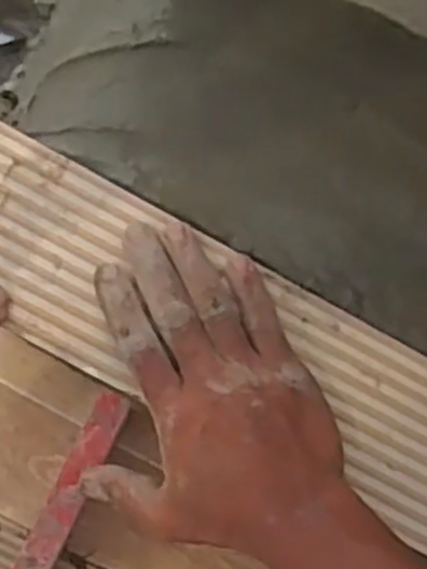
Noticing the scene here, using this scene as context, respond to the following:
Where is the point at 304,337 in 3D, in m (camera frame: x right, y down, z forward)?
(0.052, 0.031, 0.459)

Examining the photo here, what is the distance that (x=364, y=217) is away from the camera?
1.579 feet

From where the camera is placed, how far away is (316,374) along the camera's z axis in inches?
17.94

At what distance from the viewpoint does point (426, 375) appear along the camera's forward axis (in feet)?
1.537

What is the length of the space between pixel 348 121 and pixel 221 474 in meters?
0.220

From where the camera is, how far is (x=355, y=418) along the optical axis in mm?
459

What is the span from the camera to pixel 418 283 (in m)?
0.481

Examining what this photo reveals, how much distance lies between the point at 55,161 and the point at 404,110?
20.6cm

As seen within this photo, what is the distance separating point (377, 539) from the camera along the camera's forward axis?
14.47 inches

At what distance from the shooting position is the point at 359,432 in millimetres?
459

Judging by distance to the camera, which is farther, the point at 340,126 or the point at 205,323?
the point at 340,126

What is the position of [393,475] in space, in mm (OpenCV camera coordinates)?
(103, 110, 458)

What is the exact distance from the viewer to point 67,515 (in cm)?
61.4

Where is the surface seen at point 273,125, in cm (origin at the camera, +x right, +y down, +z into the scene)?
(3.5, -9.0, 48.4)

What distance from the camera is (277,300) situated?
46.3 cm

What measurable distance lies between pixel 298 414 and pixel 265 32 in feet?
0.734

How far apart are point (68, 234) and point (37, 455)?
0.289 meters

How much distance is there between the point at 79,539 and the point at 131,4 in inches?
16.60

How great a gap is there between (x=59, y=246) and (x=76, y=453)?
8.69 inches
